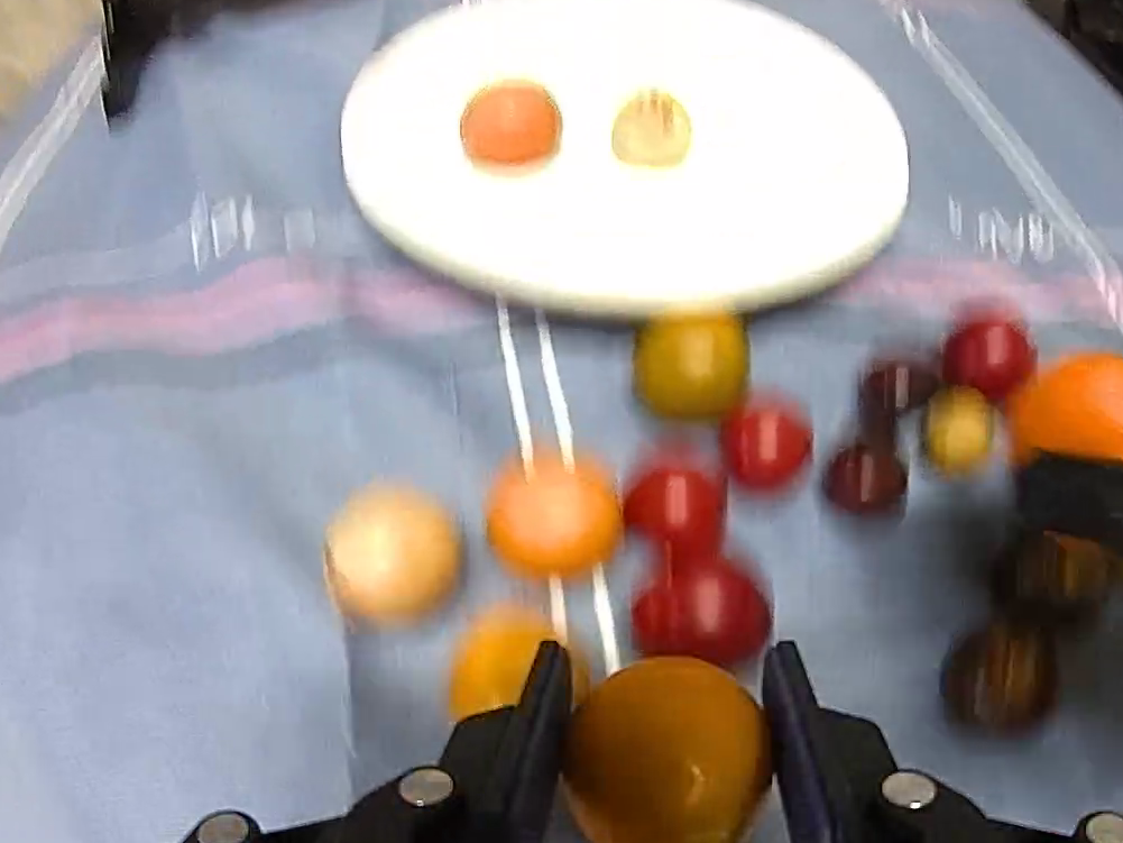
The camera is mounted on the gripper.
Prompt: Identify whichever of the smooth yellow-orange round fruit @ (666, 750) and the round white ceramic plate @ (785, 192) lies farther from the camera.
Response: the round white ceramic plate

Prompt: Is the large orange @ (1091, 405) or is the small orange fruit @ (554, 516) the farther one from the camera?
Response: the small orange fruit

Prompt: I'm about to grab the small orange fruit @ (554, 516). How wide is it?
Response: 0.037 m

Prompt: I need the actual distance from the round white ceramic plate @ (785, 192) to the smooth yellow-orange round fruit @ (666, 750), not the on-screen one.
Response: 0.263 m

